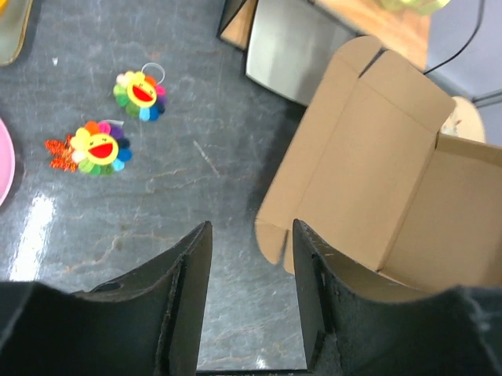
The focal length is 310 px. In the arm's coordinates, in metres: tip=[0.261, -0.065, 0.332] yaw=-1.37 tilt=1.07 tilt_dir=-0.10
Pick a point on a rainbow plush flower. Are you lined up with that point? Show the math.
Rainbow plush flower: at (138, 93)
Spot straight below the gripper: (146, 226)
Error right in the picture ≈ -0.022 m
Error up in the picture ≈ 0.179 m
Picture right, in the arm's axes = (cos(yaw), sin(yaw)) = (cos(-1.37), sin(-1.37)) = (0.199, -0.980)
Picture up, in the arm's axes = (-sin(yaw), cos(yaw)) = (0.980, 0.199)
Move = error right · picture right + error up · picture up = -0.022 · (0.199, -0.980) + 0.179 · (0.980, 0.199) = (0.171, 0.057) m
Goal = tip + move = (0.261, -0.065) + (0.171, 0.057) = (0.432, -0.008) m
Distance to move = √(0.171² + 0.057²) = 0.180 m
Lined up (within 0.02 m)? 0.180 ≥ 0.02, so no
